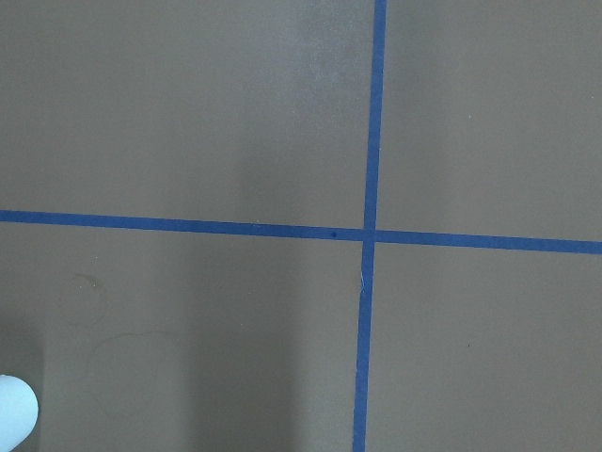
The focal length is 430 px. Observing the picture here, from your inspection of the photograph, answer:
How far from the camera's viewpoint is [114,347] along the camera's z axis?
0.365m

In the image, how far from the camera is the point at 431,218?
359 mm

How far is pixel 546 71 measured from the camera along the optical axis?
1.191ft

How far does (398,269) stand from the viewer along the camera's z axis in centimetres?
35.7

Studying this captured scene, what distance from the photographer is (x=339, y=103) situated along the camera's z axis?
0.370 m

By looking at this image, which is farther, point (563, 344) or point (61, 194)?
point (61, 194)

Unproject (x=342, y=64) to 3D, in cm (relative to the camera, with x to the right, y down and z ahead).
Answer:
(3.6, -13.7, 37.2)

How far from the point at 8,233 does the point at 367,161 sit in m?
0.317

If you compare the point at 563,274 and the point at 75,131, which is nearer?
the point at 563,274

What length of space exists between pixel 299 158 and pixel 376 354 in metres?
0.174

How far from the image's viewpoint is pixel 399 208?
1.184 feet

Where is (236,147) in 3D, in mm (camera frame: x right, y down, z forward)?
(-55, -66, 372)

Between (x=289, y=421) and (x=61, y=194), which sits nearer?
(x=289, y=421)

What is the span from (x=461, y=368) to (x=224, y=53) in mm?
331

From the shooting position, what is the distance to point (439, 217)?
35.9 centimetres

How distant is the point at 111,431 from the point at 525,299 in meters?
0.357

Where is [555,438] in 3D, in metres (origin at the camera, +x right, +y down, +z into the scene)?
(0.201, 0.169, 0.341)

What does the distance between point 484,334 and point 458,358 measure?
1.12 inches

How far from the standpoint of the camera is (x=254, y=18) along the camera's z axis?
1.244 feet

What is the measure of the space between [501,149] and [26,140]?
41.0 centimetres

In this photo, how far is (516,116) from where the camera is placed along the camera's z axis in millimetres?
361
